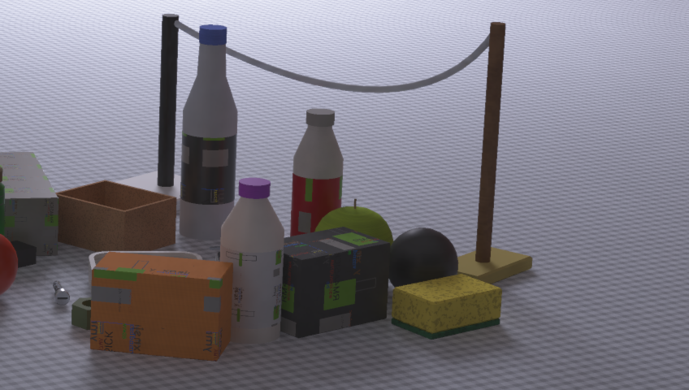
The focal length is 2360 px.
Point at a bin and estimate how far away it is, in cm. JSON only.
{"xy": [115, 218], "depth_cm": 249.5}
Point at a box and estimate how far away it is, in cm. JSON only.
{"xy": [333, 281], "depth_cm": 228.2}
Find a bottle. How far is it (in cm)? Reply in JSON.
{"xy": [316, 173], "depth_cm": 247.1}
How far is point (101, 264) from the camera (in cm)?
220.3
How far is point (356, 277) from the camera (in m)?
2.301
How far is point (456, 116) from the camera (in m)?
3.241
